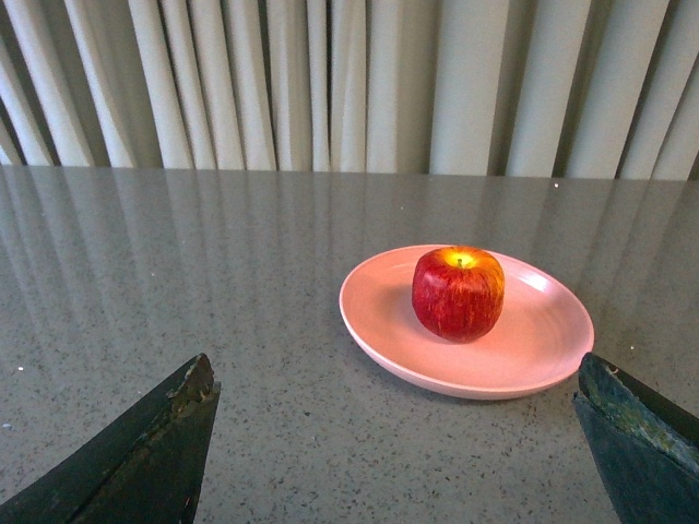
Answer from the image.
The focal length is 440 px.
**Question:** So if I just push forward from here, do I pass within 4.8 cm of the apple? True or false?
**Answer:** false

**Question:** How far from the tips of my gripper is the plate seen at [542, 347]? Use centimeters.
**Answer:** 27.2 cm

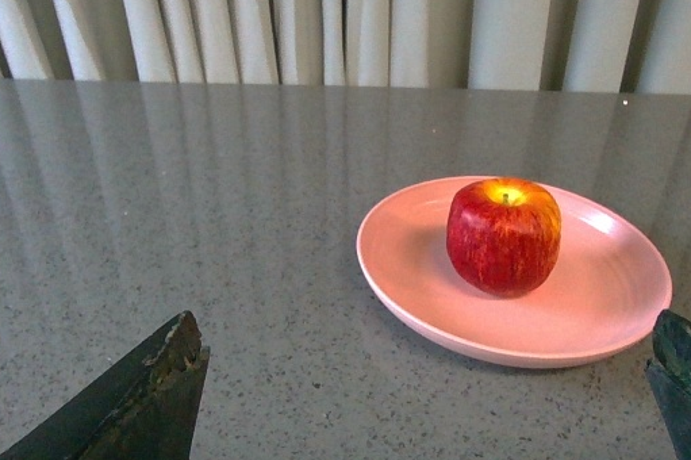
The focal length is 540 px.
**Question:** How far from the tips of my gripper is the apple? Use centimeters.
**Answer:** 21.1 cm

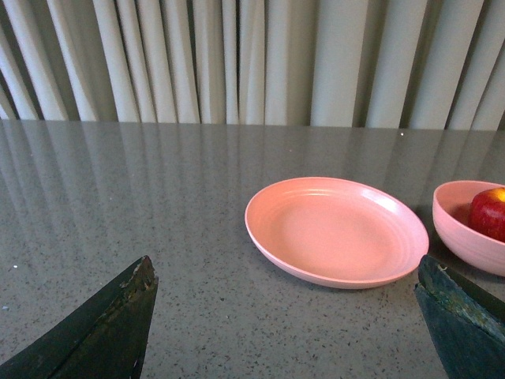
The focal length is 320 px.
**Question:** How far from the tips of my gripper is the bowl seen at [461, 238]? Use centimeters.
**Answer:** 26.5 cm

